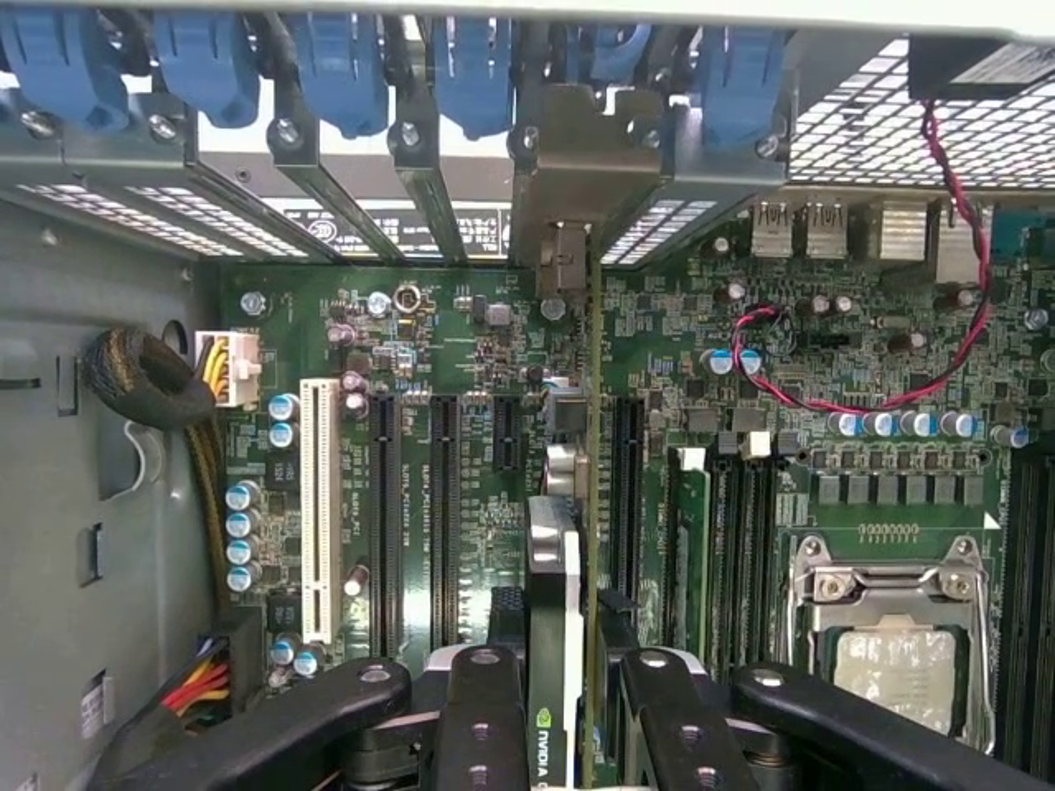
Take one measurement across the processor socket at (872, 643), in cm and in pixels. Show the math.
Actual size ~ 7.4 cm
Opposite edges: (783, 643), (989, 643)
Size in the image = 989 - 783 = 206 px
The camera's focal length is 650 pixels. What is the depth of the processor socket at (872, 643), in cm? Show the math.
Depth = focal length * actual size / size in the image = 650 * 7.4 / 206 = 23.3 cm
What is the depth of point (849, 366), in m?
0.225
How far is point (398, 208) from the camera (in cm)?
14.6
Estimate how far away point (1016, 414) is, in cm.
22.8
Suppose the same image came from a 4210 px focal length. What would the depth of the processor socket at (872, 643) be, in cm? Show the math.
Depth = focal length * actual size / size in the image = 4210 * 7.4 / 206 = 151.2 cm
